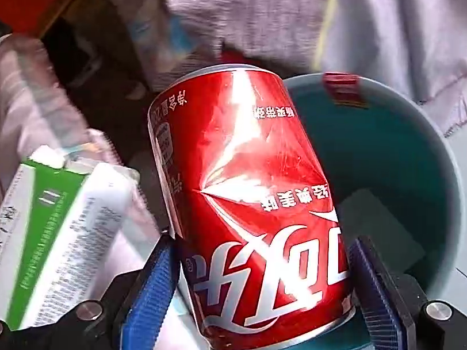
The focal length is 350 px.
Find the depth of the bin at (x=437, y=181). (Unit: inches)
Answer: Approximately 9.2in
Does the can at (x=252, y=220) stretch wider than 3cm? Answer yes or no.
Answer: Yes
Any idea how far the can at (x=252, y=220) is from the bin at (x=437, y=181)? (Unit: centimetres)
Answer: Approximately 18.6cm
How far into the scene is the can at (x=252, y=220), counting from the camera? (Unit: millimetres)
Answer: Approximately 100mm
